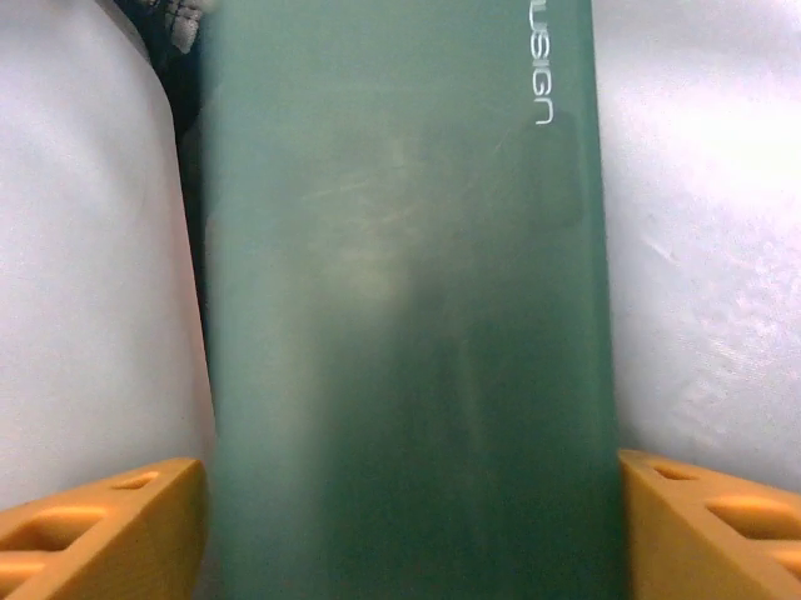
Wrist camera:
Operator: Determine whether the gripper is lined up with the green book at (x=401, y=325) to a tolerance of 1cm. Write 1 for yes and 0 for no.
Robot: 0
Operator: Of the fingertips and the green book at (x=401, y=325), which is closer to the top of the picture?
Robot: the green book at (x=401, y=325)
